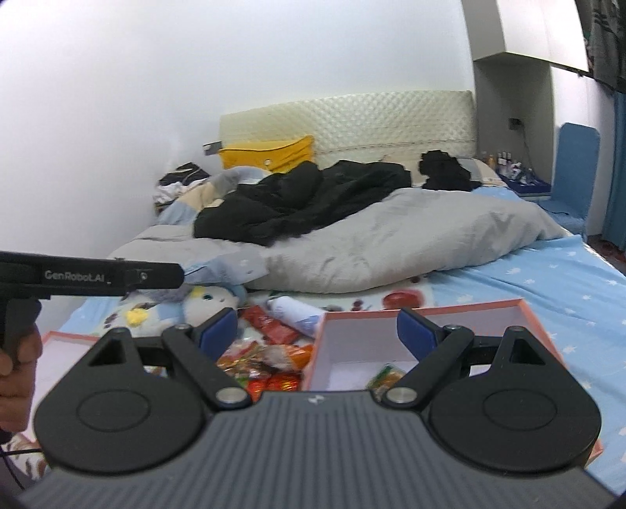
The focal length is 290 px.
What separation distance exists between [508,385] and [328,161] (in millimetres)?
1974

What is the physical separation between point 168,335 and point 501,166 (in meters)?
2.261

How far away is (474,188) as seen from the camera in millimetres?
1320

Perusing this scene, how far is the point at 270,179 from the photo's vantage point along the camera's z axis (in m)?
1.099

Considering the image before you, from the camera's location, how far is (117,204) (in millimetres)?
1468

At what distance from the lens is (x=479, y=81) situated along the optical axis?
1592 mm

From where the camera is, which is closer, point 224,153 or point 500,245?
point 500,245

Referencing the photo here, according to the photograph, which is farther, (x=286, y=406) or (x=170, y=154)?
(x=170, y=154)

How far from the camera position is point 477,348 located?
0.079 meters

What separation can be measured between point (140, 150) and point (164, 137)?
0.345 meters

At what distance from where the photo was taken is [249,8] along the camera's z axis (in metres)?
1.614

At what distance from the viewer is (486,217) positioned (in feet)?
2.259

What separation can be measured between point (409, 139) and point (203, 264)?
1690 millimetres

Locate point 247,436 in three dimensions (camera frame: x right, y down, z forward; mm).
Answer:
(-13, 36, 44)

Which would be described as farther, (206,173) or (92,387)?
(206,173)

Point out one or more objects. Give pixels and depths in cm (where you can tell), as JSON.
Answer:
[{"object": "pink box", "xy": [427, 309]}, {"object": "snack packet", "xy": [270, 325], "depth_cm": 59.1}]

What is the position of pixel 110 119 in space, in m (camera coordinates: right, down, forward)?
(-1.282, -0.766, 1.353)

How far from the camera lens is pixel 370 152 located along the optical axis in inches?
74.20
